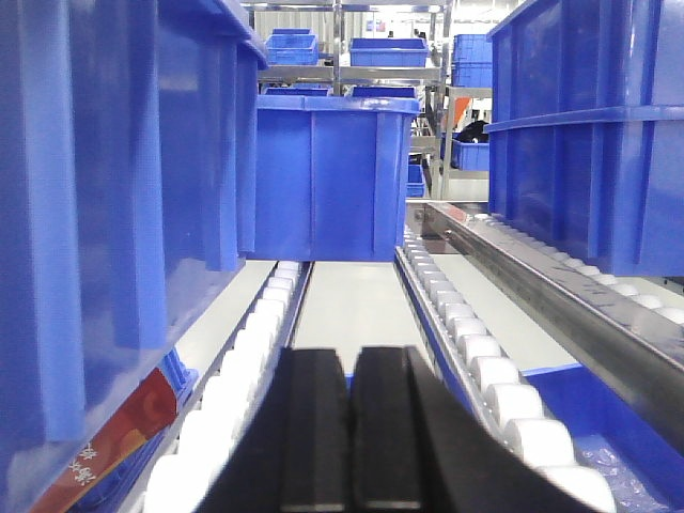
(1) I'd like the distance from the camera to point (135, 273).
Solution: around 22.3 cm
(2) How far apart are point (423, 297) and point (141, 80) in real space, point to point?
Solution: around 34.6 cm
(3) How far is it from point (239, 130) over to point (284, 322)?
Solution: around 16.1 cm
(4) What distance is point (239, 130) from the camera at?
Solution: around 43.2 cm
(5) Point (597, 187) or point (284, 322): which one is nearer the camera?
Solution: point (284, 322)
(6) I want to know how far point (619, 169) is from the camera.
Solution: around 53.1 cm
